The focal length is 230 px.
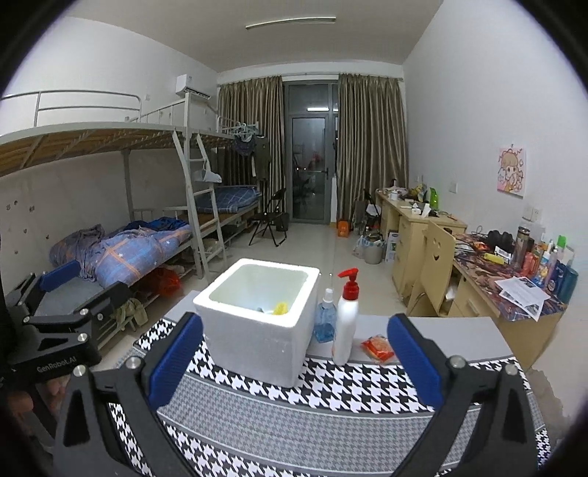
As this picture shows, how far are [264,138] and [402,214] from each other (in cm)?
260.3

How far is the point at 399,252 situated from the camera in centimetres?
194.1

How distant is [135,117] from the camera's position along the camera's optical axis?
5.914 ft

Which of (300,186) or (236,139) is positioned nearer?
(236,139)

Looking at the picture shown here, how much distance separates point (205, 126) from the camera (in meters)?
3.295

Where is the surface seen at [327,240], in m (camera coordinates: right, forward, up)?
(0.478, 3.261, 0.139)

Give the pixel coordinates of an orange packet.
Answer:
(379, 347)

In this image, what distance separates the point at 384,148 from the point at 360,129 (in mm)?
504

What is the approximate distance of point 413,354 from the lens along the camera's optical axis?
0.261 feet

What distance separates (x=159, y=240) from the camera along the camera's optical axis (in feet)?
5.001

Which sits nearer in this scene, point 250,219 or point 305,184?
point 250,219

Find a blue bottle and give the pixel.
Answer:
[325, 319]

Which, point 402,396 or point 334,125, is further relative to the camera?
point 334,125

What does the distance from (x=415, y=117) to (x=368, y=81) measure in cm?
103.2

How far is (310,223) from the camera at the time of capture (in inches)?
161.22

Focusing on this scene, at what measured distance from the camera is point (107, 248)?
1.059 m

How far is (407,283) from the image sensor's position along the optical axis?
1767 mm

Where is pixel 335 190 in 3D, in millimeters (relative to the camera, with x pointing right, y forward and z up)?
(711, 3781, 1039)

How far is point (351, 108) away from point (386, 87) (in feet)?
2.492
